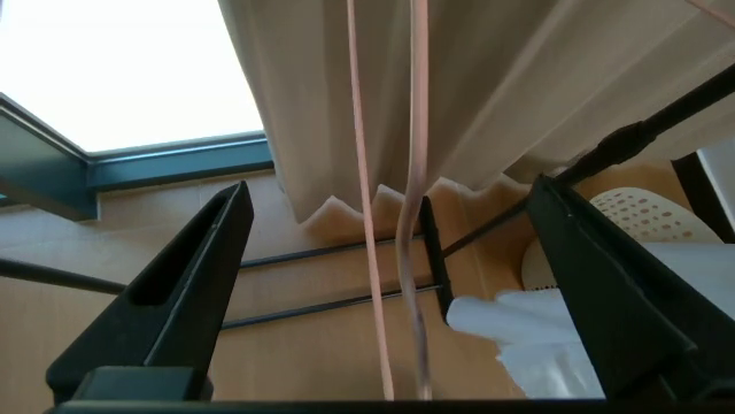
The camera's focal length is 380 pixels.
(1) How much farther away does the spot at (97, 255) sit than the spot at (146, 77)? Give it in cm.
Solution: 21.1cm
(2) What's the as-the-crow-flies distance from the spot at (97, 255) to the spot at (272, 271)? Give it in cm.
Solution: 51.6cm
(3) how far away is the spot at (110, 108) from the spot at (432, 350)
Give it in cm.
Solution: 108.0cm
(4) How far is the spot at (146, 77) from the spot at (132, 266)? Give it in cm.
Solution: 54.5cm
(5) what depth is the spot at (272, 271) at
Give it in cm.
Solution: 110.9cm
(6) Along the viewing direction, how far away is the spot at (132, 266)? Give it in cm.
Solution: 108.4cm
